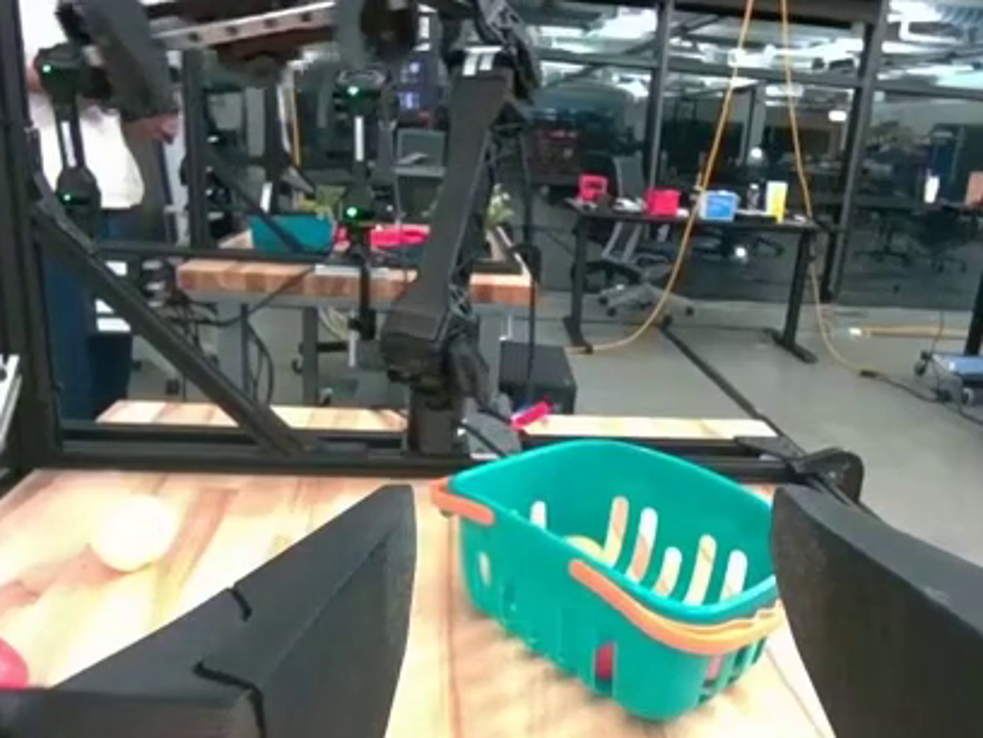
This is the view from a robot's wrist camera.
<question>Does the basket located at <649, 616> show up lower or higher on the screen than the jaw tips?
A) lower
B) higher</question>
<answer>A</answer>
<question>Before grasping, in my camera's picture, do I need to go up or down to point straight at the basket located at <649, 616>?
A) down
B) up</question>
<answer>A</answer>
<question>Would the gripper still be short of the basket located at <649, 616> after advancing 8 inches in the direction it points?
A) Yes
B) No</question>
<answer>A</answer>
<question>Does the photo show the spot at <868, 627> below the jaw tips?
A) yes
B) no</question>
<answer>A</answer>
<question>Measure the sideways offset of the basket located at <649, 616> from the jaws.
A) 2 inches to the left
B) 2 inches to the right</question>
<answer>B</answer>
